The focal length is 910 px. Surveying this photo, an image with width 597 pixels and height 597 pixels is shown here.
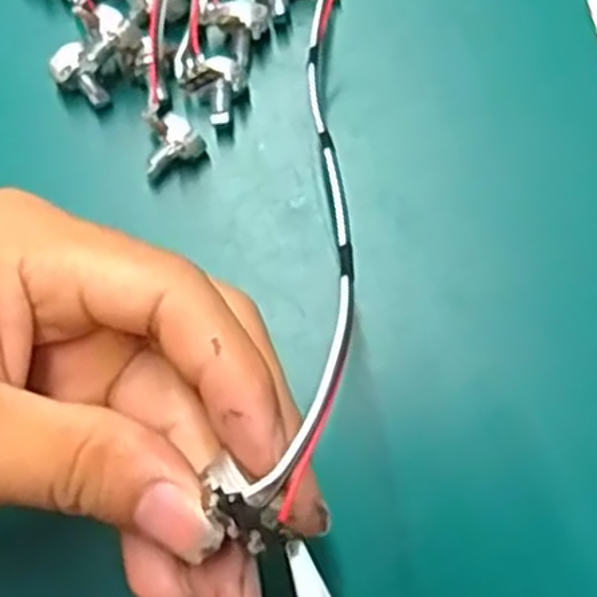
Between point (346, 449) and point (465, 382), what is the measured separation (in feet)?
0.137

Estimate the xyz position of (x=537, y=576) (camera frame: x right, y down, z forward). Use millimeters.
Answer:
(70, 81, 275)

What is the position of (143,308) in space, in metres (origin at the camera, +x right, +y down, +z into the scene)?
(-0.031, 0.002, 0.182)

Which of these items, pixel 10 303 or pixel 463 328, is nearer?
pixel 10 303

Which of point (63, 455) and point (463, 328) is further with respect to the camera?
point (463, 328)

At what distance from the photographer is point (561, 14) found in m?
0.299

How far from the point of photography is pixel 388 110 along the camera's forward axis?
296mm

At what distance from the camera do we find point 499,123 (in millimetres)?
294

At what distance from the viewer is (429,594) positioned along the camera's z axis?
10.85 inches

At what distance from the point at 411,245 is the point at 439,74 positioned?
0.060 metres

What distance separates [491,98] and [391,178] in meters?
0.043

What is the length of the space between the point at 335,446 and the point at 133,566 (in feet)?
0.328

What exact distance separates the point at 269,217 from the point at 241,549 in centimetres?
13.0

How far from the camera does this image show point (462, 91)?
298 mm

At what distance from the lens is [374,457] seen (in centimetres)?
28.2

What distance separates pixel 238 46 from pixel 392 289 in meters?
0.093

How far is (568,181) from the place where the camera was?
0.945 feet

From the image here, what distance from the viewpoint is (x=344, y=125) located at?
294 millimetres

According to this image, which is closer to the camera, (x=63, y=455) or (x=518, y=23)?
(x=63, y=455)

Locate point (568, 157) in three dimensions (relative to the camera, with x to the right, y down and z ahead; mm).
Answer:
(86, -45, 290)

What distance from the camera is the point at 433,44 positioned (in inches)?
11.84
